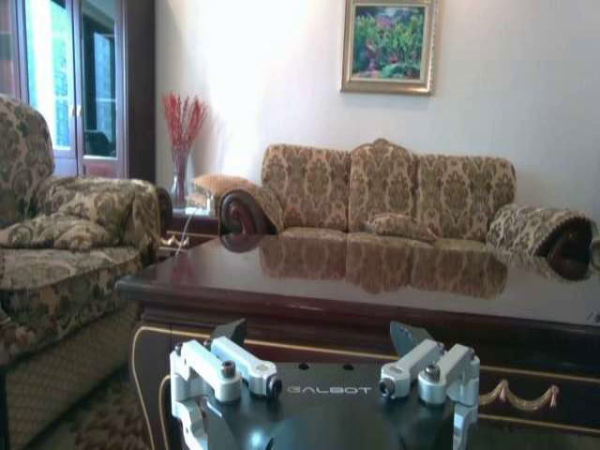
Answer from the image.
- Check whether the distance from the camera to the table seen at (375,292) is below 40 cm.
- no
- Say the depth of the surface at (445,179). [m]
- 2.418 m
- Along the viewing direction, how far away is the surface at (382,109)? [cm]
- 274.9 cm
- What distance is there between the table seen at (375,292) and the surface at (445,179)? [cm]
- 191.2 cm
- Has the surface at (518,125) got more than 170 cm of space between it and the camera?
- yes
